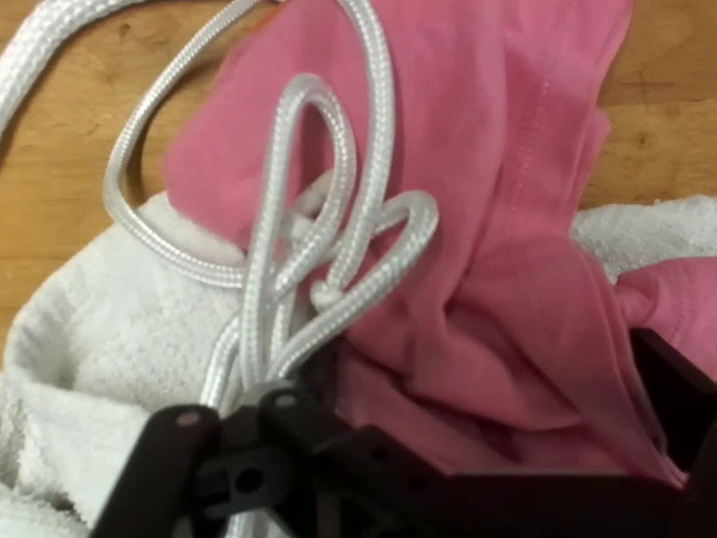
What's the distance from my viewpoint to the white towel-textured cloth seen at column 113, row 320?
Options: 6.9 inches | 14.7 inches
6.9 inches
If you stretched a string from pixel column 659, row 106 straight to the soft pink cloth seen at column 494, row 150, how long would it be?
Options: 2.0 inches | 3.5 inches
3.5 inches
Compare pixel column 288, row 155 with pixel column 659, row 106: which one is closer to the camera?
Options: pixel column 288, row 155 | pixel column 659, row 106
pixel column 288, row 155
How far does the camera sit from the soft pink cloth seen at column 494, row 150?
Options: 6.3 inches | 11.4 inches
6.3 inches
